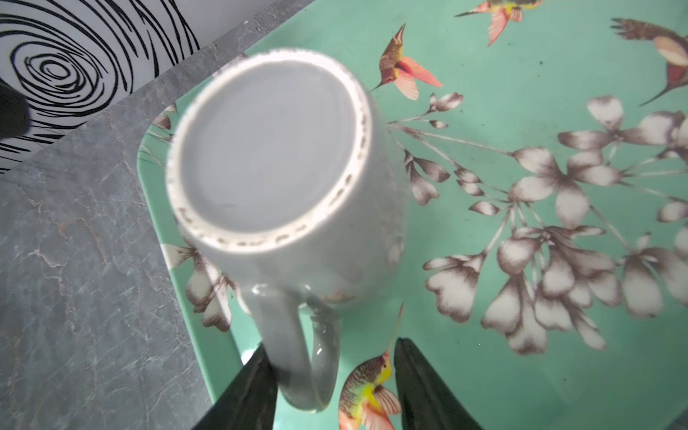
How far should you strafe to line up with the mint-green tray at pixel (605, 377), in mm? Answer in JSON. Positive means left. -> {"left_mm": -125}
